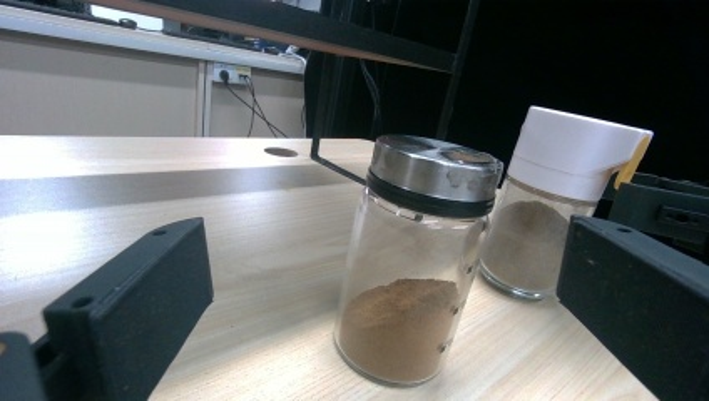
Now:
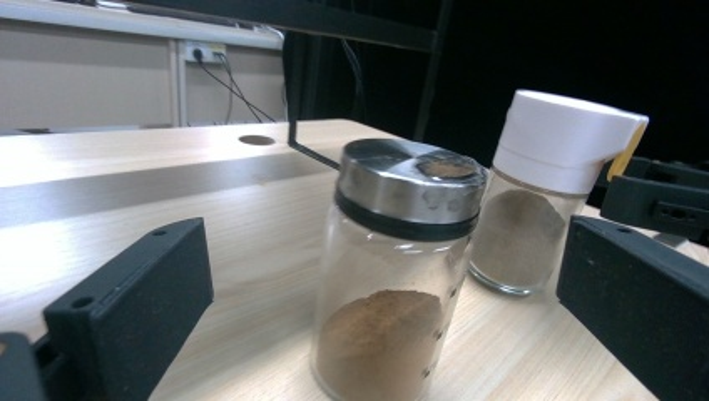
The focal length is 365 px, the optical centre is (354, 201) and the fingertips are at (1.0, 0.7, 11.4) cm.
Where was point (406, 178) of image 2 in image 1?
[432, 159]
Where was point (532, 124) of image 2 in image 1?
[544, 134]
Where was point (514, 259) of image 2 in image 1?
[526, 263]
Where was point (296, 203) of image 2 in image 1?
[319, 207]
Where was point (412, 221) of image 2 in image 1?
[436, 197]
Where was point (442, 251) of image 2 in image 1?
[460, 229]
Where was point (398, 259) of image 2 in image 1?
[422, 235]
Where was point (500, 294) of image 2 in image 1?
[512, 298]
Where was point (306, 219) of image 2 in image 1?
[329, 221]
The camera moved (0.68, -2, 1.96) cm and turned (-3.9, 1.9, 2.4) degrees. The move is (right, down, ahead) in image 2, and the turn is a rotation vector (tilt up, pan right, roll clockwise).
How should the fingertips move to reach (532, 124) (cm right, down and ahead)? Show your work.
Same point in image 1: (544, 134)
Lens distortion: small
With the camera's turn undone = (544, 134) rotated by (3.9, -1.9, -2.4) degrees = (528, 102)
Parallax in y = 102 - 124 = -22 px
Pixels from centre = 102 - 201 = -99 px
Depth = (focal length * move down - pixels from centre * move ahead) / parallax = (365 * (-2) - (-99) * 1.96) / (-22) = (-730 - (-194.04)) / (-22) = -535.96 / (-22) = 24.4 cm
Right of the camera = (x - centre x) * depth / focal length = (532 - 354) * 24.4 / 365 = 11.9 cm
Down from the camera = (y - centre y) * depth / focal length = (124 - 201) * 24.4 / 365 = -5.1 cm
From the fingertips = (right, down, depth) - fingertips = (11.9, -5.1, 24.4) - (1.0, 0.7, 11.4) = (10.9, -5.8, 13.0) cm
Between the fingers? no
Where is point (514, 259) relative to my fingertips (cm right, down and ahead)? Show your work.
Same point in image 1: (526, 263)
Lens distortion: small
With the camera's turn undone = (526, 263) rotated by (3.9, -1.9, -2.4) degrees = (512, 230)
Parallax in y = 230 - 259 = -29 px
Pixels from centre = 230 - 201 = 29 px
Depth = (focal length * move down - pixels from centre * move ahead) / parallax = (365 * (-2) - 29 * 1.96) / (-29) = (-730 - 56.84) / (-29) = -786.84 / (-29) = 27.1 cm
Right of the camera = (x - centre x) * depth / focal length = (514 - 354) * 27.1 / 365 = 11.9 cm
Down from the camera = (y - centre y) * depth / focal length = (259 - 201) * 27.1 / 365 = 4.3 cm
From the fingertips = (right, down, depth) - fingertips = (11.9, 4.3, 27.1) - (1.0, 0.7, 11.4) = (10.9, 3.6, 15.7) cm
Between the fingers? no
